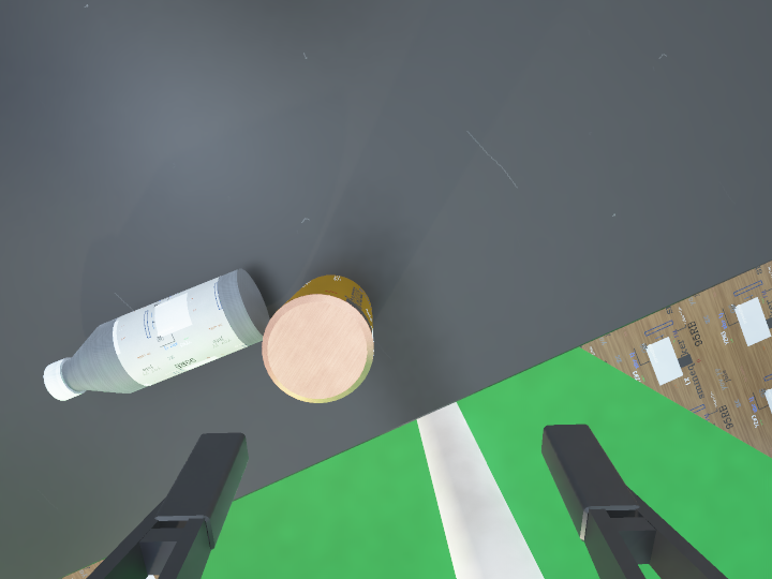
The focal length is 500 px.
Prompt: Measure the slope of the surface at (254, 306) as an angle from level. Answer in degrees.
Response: 90

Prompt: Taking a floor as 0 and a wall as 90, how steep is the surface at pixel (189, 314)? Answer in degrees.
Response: 24

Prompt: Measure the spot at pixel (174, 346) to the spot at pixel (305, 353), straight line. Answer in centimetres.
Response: 12.1

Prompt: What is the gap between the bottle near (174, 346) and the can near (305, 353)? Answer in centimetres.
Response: 1.5

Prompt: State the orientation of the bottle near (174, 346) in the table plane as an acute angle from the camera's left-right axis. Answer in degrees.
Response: 22

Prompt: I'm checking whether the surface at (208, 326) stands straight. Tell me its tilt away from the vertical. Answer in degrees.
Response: 87

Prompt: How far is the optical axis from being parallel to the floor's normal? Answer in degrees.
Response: 8

